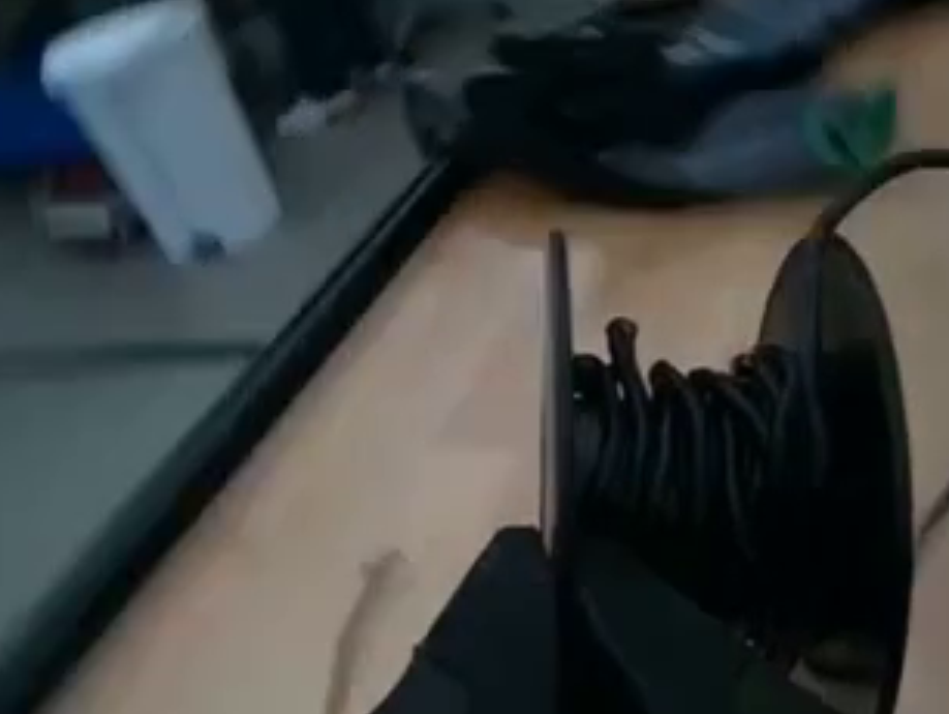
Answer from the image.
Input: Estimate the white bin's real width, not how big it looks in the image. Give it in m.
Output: ~0.38 m.
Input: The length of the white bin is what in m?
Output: ~0.65 m.
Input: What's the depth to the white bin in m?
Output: ~2.44 m.
